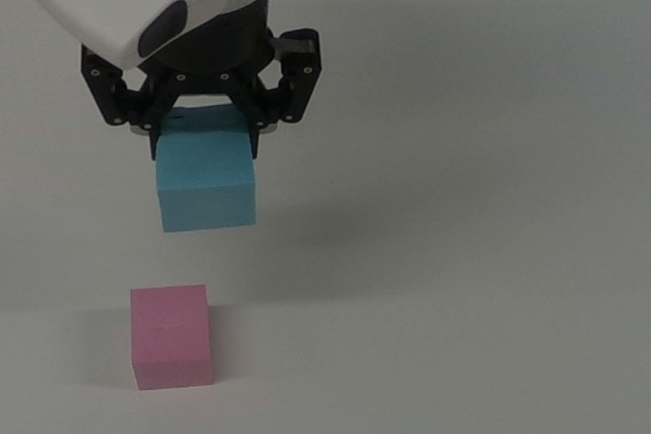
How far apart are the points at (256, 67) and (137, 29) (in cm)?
13.9
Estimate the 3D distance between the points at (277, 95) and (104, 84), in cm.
10.9
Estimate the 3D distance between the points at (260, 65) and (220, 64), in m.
0.047
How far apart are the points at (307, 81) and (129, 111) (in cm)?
11.3
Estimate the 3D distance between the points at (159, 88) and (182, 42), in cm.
7.0
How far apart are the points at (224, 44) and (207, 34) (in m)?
0.013
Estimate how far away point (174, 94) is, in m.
0.642
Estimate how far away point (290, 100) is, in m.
0.663
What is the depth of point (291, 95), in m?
0.659
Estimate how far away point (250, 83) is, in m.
0.664
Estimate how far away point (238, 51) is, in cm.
58.8
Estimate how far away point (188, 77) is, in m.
0.626
